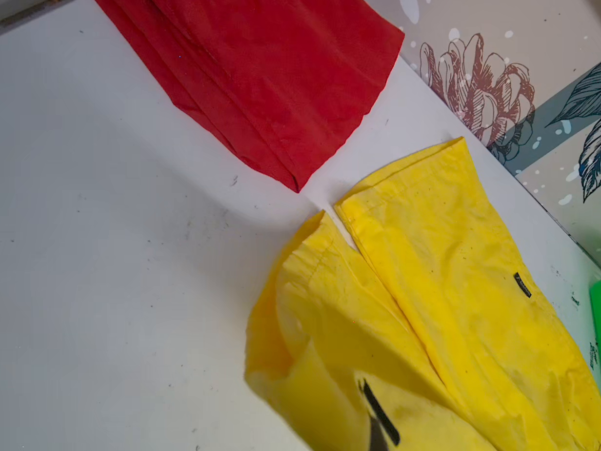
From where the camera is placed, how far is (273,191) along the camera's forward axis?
0.345 metres

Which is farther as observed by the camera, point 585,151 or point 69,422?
point 585,151

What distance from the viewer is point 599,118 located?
492mm

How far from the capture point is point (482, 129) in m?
0.595

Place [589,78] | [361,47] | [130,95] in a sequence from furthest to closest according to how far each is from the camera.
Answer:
[589,78] → [361,47] → [130,95]

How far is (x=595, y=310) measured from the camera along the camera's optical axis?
20.92 inches

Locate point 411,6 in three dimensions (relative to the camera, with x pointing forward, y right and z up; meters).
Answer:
(0.526, 0.183, 0.331)

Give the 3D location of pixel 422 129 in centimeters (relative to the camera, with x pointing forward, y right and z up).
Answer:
(49.6, 19.3, 14.1)

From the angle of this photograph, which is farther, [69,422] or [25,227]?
[25,227]

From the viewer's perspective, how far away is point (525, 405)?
357mm

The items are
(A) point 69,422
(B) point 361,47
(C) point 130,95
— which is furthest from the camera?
(B) point 361,47

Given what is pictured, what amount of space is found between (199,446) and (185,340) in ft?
0.230

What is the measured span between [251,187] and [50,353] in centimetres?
18.6

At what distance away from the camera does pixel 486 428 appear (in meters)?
0.322

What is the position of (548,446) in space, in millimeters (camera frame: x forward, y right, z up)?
(350, 309, -258)

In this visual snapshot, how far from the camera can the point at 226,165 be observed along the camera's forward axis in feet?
1.096

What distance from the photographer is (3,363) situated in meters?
0.224

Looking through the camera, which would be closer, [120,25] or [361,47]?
[120,25]

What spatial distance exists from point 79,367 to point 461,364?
1.126ft

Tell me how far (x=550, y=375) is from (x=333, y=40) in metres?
0.510

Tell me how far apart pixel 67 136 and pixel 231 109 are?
0.124 meters

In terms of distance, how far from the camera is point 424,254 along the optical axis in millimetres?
385

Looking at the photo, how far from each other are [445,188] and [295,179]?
246mm
